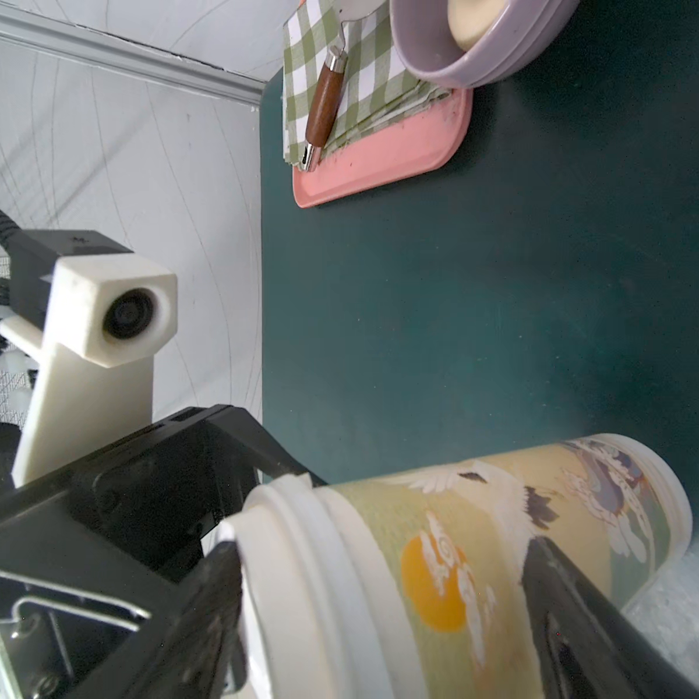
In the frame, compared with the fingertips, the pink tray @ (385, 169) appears higher.
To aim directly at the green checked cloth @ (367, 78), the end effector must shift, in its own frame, up.
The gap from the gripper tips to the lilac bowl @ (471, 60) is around 8.5 in.
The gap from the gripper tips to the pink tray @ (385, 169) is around 12.5 in.
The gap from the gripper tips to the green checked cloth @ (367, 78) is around 15.1 in.
